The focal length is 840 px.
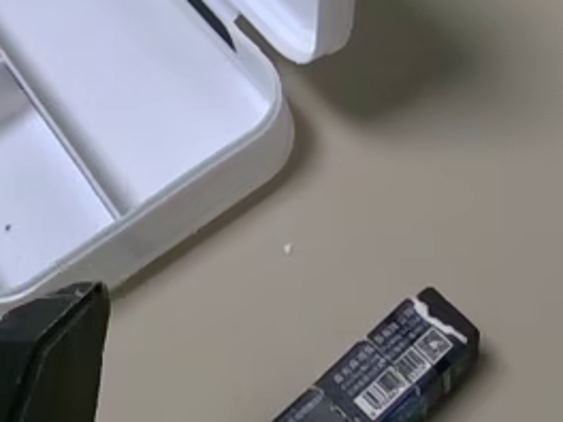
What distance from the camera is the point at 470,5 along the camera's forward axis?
8.33 inches

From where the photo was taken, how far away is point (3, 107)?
0.701ft

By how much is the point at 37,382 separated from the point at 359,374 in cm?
7.7

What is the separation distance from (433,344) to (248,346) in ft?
0.132

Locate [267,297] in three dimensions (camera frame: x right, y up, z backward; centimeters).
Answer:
(-0.3, -1.9, -18.0)

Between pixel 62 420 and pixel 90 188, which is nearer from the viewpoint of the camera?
pixel 62 420

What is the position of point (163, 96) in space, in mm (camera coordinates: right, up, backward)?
(-29, 28, -208)

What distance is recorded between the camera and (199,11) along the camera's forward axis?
0.730ft

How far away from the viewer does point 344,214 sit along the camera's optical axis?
18.7 cm

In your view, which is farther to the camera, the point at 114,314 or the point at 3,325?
the point at 114,314

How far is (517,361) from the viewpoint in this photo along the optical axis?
164 mm

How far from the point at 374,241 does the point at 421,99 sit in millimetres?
40

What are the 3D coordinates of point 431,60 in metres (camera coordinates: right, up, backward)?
(0.036, 0.036, -0.205)

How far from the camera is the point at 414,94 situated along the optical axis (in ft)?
0.659

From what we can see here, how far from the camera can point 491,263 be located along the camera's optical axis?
175mm

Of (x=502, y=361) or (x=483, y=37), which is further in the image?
(x=483, y=37)

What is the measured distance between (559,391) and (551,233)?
0.034m

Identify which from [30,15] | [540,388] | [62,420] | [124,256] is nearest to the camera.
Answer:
[62,420]

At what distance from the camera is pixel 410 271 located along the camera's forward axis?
0.177 m

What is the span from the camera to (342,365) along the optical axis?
158 mm

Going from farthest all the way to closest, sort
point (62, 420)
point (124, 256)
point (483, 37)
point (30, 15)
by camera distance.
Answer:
point (30, 15) > point (483, 37) > point (124, 256) > point (62, 420)

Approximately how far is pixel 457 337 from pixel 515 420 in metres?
0.020

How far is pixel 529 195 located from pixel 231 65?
7.9 cm
